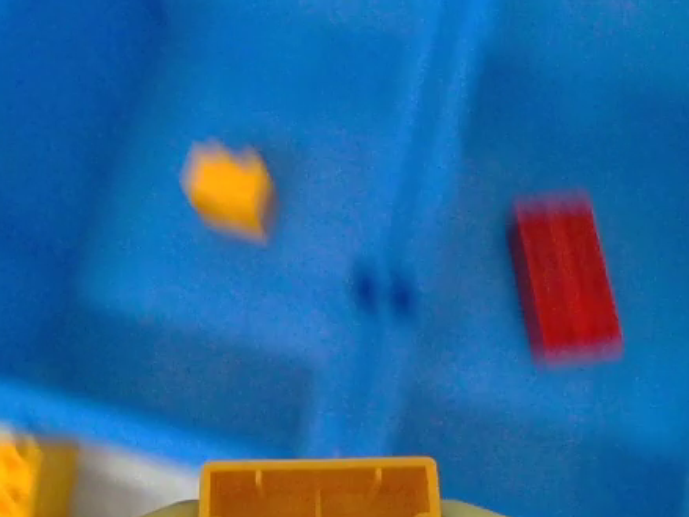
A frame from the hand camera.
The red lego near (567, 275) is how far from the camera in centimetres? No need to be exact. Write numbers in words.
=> Twenty-six centimetres.
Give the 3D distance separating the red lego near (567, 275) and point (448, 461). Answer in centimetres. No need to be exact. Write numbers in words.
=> Nine centimetres.
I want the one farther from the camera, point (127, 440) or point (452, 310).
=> Point (452, 310).
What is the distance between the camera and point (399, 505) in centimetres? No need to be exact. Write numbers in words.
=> Eight centimetres.
